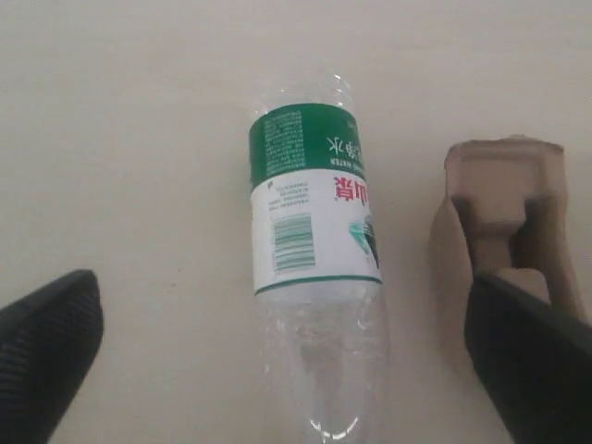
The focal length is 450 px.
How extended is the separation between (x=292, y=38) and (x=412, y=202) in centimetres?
15.3

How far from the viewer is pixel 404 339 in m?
0.256

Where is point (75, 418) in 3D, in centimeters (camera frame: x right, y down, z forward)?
(-11.2, 11.1, 23.6)

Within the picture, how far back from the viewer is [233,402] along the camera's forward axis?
0.790 ft

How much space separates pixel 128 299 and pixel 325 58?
211 millimetres

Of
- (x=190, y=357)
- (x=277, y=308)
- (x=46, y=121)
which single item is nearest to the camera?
(x=277, y=308)

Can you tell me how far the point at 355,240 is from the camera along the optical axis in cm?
21.0

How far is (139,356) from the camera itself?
249 mm

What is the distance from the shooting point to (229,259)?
272 mm

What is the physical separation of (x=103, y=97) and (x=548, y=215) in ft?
0.938

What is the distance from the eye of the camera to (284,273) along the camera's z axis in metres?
0.206

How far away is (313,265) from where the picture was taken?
0.202 metres

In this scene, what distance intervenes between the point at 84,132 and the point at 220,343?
16.7 centimetres

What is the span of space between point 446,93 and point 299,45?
11.2 centimetres

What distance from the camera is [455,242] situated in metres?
0.238

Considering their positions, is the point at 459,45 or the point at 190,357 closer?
the point at 190,357

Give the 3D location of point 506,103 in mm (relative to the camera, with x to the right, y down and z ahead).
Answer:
(148, -69, 321)

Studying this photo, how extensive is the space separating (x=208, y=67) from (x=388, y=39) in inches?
5.30

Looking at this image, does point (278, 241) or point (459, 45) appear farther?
point (459, 45)

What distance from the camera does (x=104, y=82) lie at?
32.2 cm

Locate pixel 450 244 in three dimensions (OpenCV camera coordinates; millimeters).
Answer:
(83, 23, 245)

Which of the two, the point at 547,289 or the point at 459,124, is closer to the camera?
the point at 547,289

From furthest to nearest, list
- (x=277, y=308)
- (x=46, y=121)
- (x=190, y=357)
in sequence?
(x=46, y=121) → (x=190, y=357) → (x=277, y=308)
